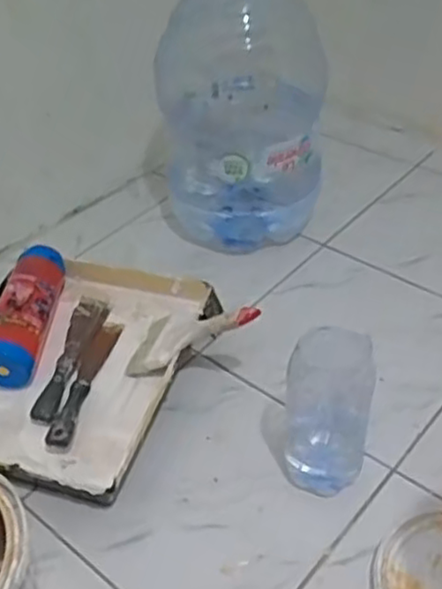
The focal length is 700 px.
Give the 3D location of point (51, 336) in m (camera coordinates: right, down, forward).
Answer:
(-0.218, 0.054, 0.893)

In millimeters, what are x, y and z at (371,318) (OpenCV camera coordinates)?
(201, 33, 933)

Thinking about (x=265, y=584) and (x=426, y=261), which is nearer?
(x=265, y=584)

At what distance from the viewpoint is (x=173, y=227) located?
113.0 centimetres

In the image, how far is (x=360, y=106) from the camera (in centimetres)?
121.0

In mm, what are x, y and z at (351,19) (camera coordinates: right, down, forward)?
(169, -356, 909)

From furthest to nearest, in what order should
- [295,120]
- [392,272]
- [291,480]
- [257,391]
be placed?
[295,120] → [392,272] → [257,391] → [291,480]

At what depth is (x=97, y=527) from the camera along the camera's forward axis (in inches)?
29.03

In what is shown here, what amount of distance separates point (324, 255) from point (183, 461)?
0.407 meters

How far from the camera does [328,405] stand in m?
0.727

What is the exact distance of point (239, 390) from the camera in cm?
87.5

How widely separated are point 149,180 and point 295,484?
2.054 feet

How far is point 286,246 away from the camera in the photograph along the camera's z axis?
1064 mm

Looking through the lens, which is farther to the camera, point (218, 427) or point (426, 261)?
point (426, 261)

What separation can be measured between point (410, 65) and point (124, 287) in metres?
0.519

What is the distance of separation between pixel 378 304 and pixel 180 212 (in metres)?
0.324

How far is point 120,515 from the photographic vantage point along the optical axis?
744 millimetres

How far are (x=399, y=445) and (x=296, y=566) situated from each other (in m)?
0.189

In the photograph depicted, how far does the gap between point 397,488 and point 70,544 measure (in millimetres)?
354

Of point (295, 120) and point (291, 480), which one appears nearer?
point (291, 480)

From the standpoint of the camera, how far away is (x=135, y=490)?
2.506 ft

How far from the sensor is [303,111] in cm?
109.9

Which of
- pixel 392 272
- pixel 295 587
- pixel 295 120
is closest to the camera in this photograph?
pixel 295 587
